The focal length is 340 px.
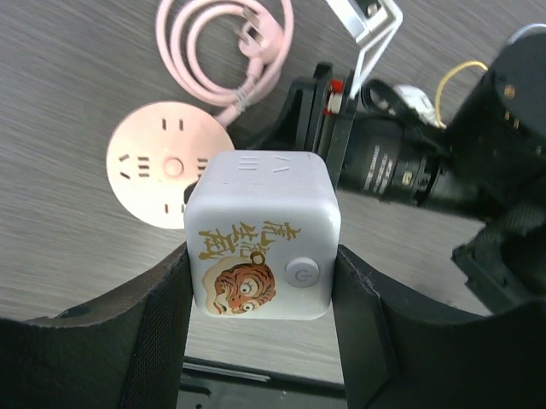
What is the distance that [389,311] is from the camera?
0.245 ft

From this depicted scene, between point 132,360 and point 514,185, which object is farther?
point 514,185

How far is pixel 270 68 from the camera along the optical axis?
0.940ft

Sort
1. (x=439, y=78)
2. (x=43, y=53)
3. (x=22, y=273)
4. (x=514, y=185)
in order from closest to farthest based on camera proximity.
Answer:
(x=514, y=185)
(x=43, y=53)
(x=22, y=273)
(x=439, y=78)

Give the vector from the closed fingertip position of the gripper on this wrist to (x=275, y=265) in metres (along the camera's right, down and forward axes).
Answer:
(0.004, 0.003, -0.031)

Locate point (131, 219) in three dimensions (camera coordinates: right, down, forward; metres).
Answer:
(-0.125, 0.011, 0.294)

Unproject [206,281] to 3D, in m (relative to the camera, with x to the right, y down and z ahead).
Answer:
(-0.025, 0.028, 0.122)

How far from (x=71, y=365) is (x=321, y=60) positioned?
0.319 m

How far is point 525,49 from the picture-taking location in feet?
0.459

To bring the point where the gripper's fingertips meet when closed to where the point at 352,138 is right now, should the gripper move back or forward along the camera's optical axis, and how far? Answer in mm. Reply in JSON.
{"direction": "forward", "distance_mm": 57}

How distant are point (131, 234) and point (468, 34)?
0.400 metres

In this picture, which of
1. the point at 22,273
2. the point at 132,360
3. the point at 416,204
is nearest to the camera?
the point at 132,360

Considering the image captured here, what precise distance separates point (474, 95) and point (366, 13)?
0.074 meters

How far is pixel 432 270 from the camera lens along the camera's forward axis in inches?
16.08

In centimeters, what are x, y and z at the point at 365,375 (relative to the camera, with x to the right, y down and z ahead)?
(2.5, 4.6, 8.9)

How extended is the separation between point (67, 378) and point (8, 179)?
276mm

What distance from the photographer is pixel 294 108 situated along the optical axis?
0.609 feet

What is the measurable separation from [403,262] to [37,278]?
37.1cm

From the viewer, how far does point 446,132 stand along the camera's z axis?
189 mm

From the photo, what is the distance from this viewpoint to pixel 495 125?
0.487ft

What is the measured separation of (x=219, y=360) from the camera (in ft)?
1.138

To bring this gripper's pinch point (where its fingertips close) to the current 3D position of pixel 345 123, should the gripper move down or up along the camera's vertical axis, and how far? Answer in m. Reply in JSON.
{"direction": "up", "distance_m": 0.066}

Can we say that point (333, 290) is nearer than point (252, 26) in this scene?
Yes

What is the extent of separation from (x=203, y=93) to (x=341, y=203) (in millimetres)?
175

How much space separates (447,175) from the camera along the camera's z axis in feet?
0.659

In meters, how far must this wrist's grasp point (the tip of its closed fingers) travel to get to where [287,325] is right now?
0.241

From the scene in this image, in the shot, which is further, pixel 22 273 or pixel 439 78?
pixel 439 78
